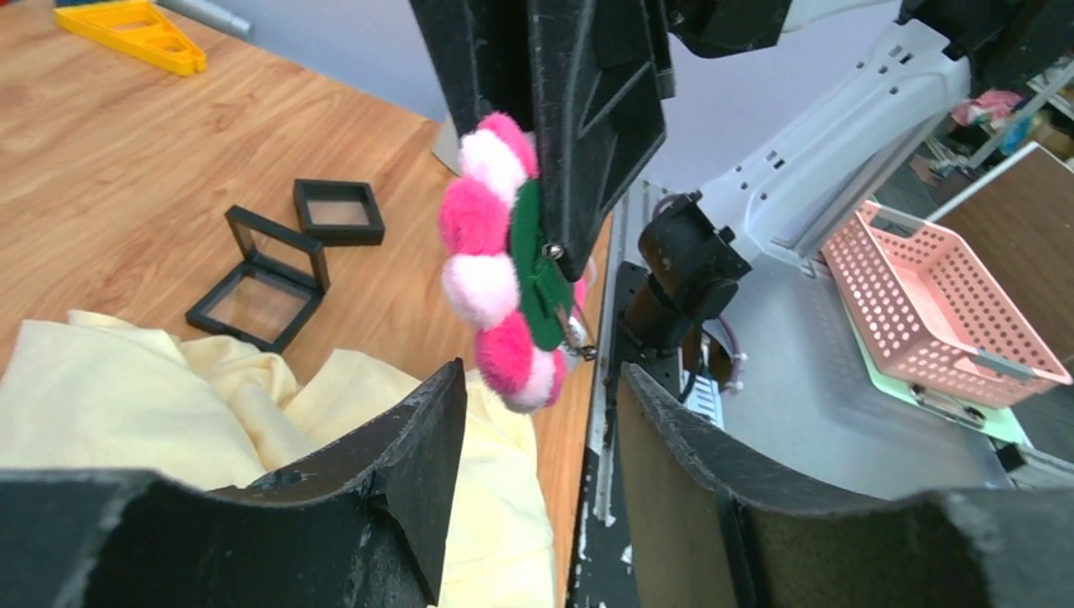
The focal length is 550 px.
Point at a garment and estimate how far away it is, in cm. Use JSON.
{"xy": [177, 405], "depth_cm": 25.0}
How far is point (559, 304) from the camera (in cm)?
13.2
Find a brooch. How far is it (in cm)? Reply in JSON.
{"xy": [500, 272], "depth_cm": 10.8}
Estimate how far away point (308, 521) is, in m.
0.048
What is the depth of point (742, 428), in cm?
51.9
